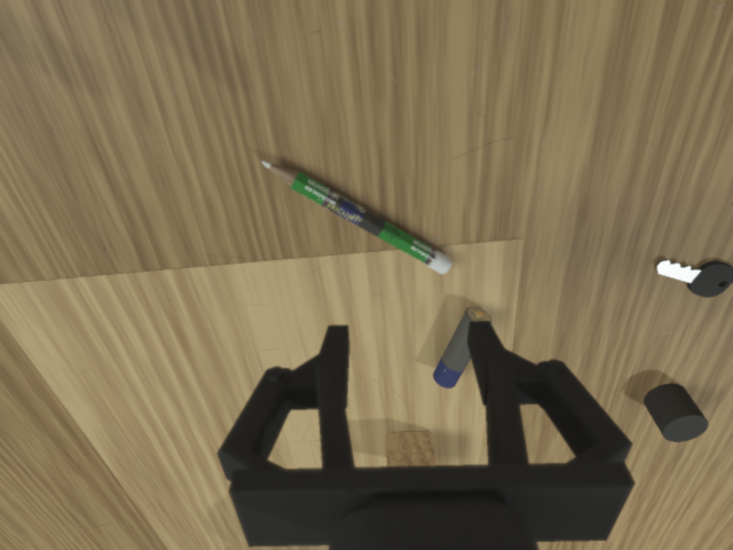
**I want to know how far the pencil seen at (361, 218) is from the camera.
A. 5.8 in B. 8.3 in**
B.

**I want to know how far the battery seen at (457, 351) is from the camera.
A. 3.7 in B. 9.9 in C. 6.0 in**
B.

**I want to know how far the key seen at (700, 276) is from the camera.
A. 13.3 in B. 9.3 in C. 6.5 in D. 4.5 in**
B.

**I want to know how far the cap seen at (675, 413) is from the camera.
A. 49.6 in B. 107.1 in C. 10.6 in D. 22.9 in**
C.

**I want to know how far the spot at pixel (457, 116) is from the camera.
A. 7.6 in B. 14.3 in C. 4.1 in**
A.

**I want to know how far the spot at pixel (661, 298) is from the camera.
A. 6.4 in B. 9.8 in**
B.

